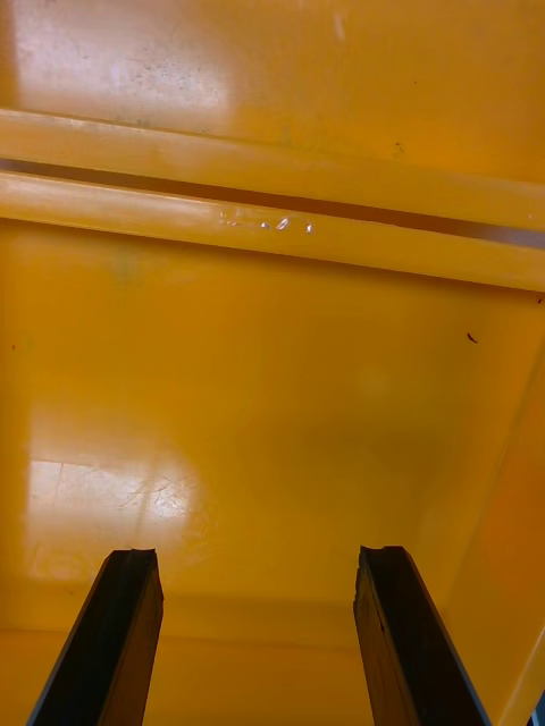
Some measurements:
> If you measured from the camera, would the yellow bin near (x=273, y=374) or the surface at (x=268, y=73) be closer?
the surface at (x=268, y=73)
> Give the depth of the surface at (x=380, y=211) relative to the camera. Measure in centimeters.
15.2 centimeters
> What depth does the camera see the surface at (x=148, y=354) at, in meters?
0.230 meters
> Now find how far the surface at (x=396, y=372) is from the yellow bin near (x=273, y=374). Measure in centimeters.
6.7 centimeters
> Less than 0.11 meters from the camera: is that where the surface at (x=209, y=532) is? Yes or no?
no
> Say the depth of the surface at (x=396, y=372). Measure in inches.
9.4 inches
